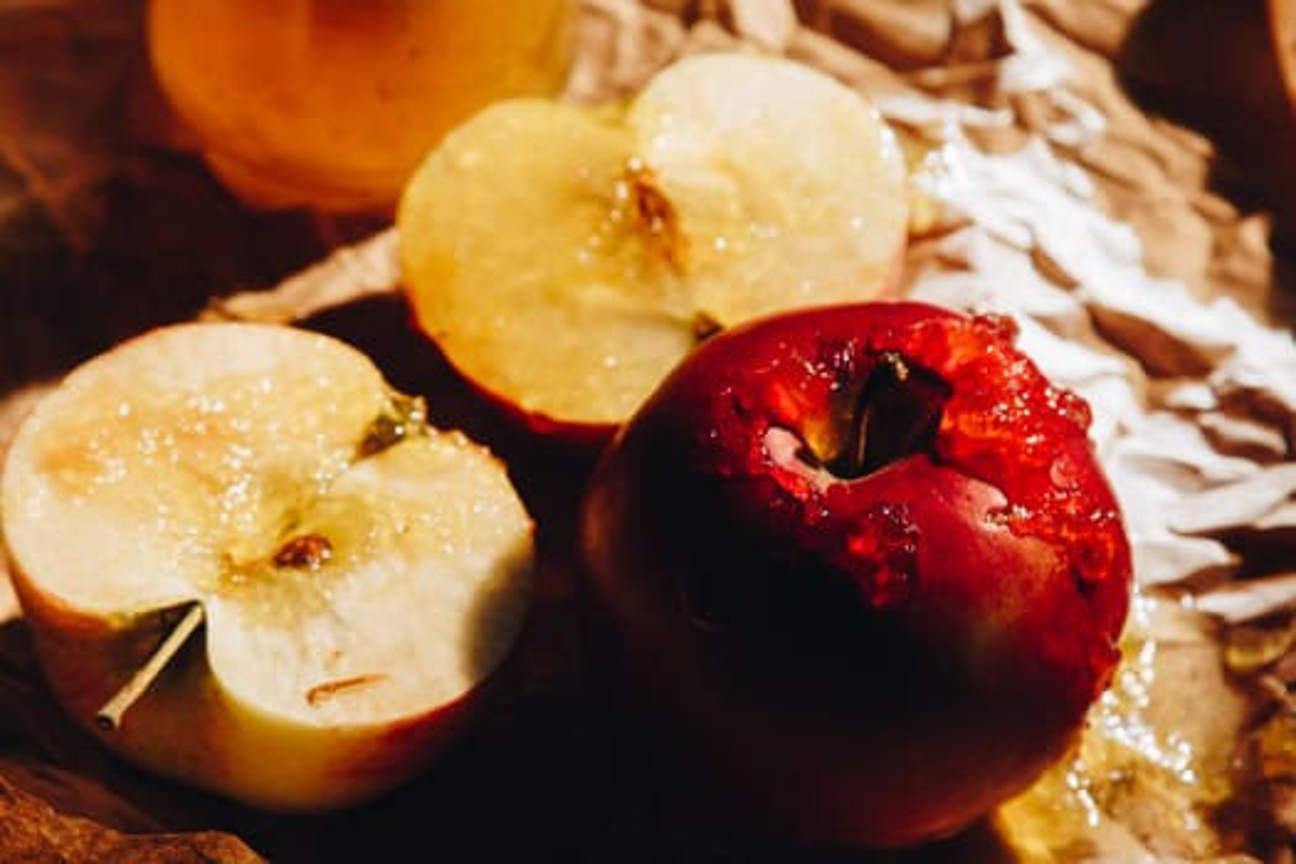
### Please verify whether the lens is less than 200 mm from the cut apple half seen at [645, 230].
No.

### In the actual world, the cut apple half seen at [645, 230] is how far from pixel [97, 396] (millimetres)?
86 mm.

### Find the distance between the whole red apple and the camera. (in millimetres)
325 mm.

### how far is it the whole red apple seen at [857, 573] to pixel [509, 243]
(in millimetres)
98 mm.

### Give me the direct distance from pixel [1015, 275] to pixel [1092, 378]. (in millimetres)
23 mm.

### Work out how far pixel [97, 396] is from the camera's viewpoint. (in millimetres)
366 mm.

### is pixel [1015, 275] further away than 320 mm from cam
Yes.

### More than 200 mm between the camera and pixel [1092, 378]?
Yes.

